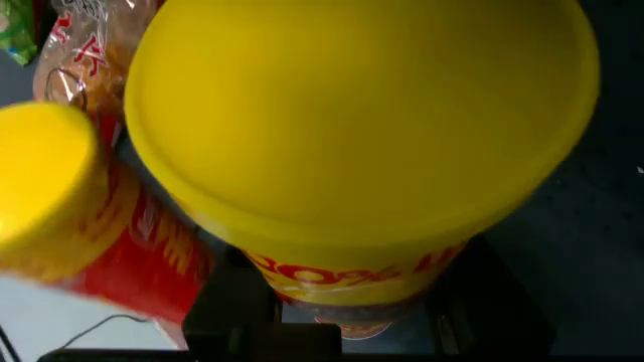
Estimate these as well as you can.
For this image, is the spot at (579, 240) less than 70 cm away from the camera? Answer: yes
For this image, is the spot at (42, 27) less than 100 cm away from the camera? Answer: yes
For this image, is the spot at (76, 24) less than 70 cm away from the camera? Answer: yes
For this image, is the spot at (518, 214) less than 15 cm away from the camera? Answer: no
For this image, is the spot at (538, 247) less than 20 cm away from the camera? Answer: no
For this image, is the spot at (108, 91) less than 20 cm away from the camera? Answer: no
